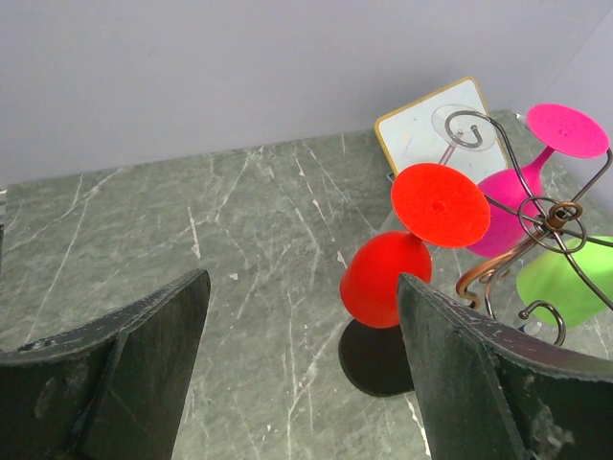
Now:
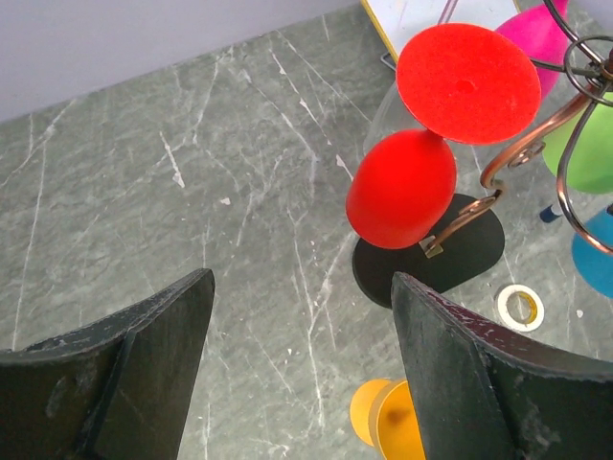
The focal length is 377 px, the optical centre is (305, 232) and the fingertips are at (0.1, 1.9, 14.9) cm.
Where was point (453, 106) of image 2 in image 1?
[429, 218]
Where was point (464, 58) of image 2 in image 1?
[440, 188]
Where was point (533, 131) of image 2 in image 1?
[497, 256]
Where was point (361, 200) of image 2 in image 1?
[354, 281]
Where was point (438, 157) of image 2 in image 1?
[418, 256]
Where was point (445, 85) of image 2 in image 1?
[425, 203]
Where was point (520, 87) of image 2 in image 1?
[476, 214]
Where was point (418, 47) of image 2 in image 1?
[408, 174]
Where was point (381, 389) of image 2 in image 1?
out of view
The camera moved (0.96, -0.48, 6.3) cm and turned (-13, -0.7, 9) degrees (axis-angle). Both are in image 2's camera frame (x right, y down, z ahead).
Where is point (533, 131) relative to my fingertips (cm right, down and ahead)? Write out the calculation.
Same point in image 1: (497, 256)
Lens distortion: small
With the camera's turn undone = (497, 256) rotated by (13, 0.7, -9) degrees = (501, 138)
Shift in x = 501 − 533 = -32 px
Pixels from centre = 501 − 305 = 196 px
Depth = (focal length × move right − pixels from centre × move ahead) / shift = (377 × 0.96 − 196 × 6.3) / (-32) = (361.92 − 1234.8) / (-32) = -872.88 / (-32) = 27.3 cm
Right of the camera ≈ 16.7 cm
Down from the camera ≈ -7.5 cm
Offset = (right, down, depth) − fingertips = (16.7, -7.5, 27.3) − (0.1, 1.9, 14.9) = (16.6, -9.4, 12.4) cm
Would the fingertips close on that exact spot? no
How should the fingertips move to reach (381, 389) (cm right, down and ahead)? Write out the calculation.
Same point in image 1: out of view, so can't triangulate
Estimated depth ≈ 32.0 cm
Right of the camera = (x − centre x) × depth / focal length = (381 − 305) × 32.0 / 377 = 6.5 cm
Down from the camera = (y − centre y) × depth / focal length = (389 − 232) × 32.0 / 377 = 13.3 cm
Offset = (right, down, depth) − fingertips = (6.5, 13.3, 32.0) − (0.1, 1.9, 14.9) = (6.4, 11.4, 17.1) cm
Would the fingertips close on that exact spot? no
